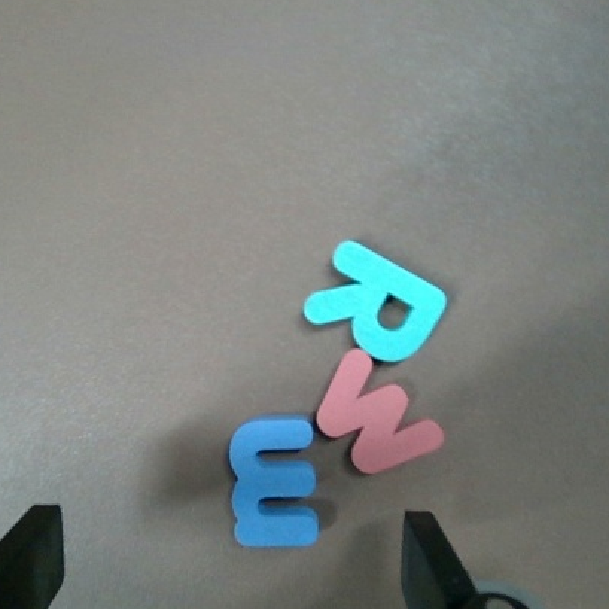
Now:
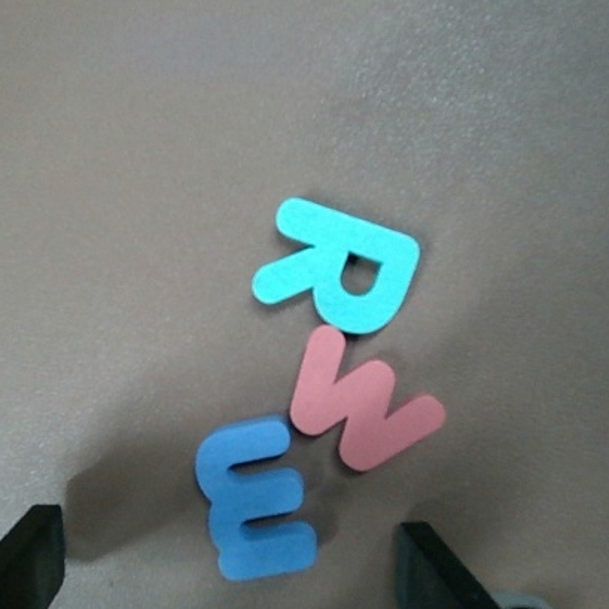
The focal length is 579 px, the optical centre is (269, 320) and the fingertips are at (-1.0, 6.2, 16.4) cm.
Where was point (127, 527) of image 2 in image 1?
[159, 488]
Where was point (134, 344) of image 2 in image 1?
[193, 337]
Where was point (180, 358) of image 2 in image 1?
[230, 355]
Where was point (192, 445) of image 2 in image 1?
[229, 429]
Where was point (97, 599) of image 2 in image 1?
[122, 544]
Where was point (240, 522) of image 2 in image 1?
[259, 499]
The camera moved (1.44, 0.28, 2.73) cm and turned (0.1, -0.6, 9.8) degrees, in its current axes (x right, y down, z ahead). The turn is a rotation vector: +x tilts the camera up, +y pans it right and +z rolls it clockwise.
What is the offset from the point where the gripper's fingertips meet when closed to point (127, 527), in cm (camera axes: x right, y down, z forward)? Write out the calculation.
Match in image 1: (159, 488)
Lens distortion: small
With the camera's turn undone = (159, 488) rotated by (-0.1, 0.6, -9.8) degrees = (195, 505)
Shift in x = 195 − 127 = 68 px
Pixels from centre = 195 − 269 = -74 px
Depth = (focal length × move right − pixels from centre × move ahead) / shift = (579 × 1.44 − (-74) × 2.73) / 68 = (833.76 − (-202.02)) / 68 = 1035.78 / 68 = 15.2 cm
Right of the camera = (x − centre x) × depth / focal length = (127 − 269) × 15.2 / 579 = -3.7 cm
Down from the camera = (y − centre y) × depth / focal length = (527 − 320) × 15.2 / 579 = 5.4 cm
Offset = (right, down, depth) − fingertips = (-3.7, 5.4, 15.2) − (-1.0, 6.2, 16.4) = (-2.7, -0.8, -1.2) cm
Between the fingers? maybe
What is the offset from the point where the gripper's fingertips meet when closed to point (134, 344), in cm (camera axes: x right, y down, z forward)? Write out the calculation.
Match in image 1: (193, 337)
Lens distortion: small
With the camera's turn undone = (193, 337) rotated by (-0.1, 0.6, -9.8) degrees = (203, 350)
Shift in x = 203 − 134 = 69 px
Pixels from centre = 203 − 269 = -66 px
Depth = (focal length × move right − pixels from centre × move ahead) / shift = (579 × 1.44 − (-66) × 2.73) / 69 = (833.76 − (-180.18)) / 69 = 1013.94 / 69 = 14.7 cm
Right of the camera = (x − centre x) × depth / focal length = (134 − 269) × 14.7 / 579 = -3.4 cm
Down from the camera = (y − centre y) × depth / focal length = (344 − 320) × 14.7 / 579 = 0.6 cm
Offset = (right, down, depth) − fingertips = (-3.4, 0.6, 14.7) − (-1.0, 6.2, 16.4) = (-2.4, -5.6, -1.7) cm
Between the fingers? no
